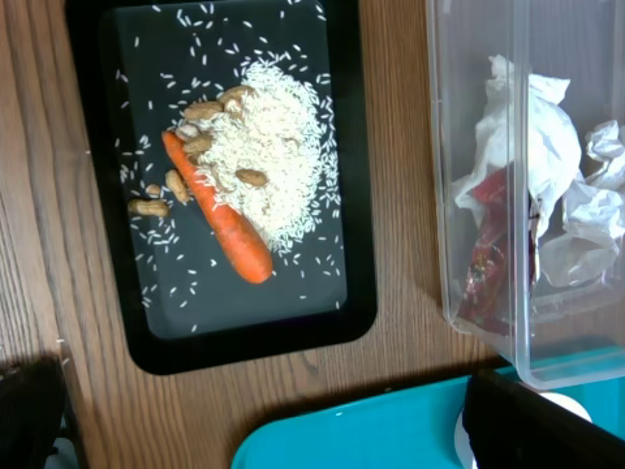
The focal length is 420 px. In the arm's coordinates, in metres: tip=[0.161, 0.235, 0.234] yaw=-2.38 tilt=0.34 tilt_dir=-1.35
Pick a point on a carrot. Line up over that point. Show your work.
Carrot: at (245, 249)
Spot straight below the gripper: (209, 229)
Offset right in the image ≈ 0.024 m
Offset up in the image ≈ -0.012 m
Image right, in the arm's axes = (cos(yaw), sin(yaw)) = (cos(-2.38), sin(-2.38)) = (-0.724, -0.690)
Image up, in the arm's axes = (-sin(yaw), cos(yaw)) = (0.690, -0.724)
Move = offset right × image right + offset up × image up = 0.024 × (-0.724, -0.690) + (-0.012) × (0.690, -0.724) = (-0.026, -0.008) m
Target = tip + move = (0.161, 0.235) + (-0.026, -0.008) = (0.135, 0.227) m
Length of the move = √((-0.026)² + (-0.008)²) = 0.027 m
Already lined up (within 0.02 m)? 0.027 ≥ 0.02, so no
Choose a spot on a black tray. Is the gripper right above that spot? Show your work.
Black tray: at (309, 310)
Spot straight below the gripper: (209, 229)
Offset right in the image ≈ 0.081 m
Offset up in the image ≈ -0.070 m
Image right, in the arm's axes = (cos(yaw), sin(yaw)) = (cos(-2.38), sin(-2.38)) = (-0.724, -0.690)
Image up, in the arm's axes = (-sin(yaw), cos(yaw)) = (0.690, -0.724)
Move = offset right × image right + offset up × image up = 0.081 × (-0.724, -0.690) + (-0.070) × (0.690, -0.724) = (-0.107, -0.005) m
Target = tip + move = (0.161, 0.235) + (-0.107, -0.005) = (0.054, 0.230) m
Length of the move = √((-0.107)² + (-0.005)²) = 0.107 m
Lined up (within 0.02 m)? 0.107 ≥ 0.02, so no
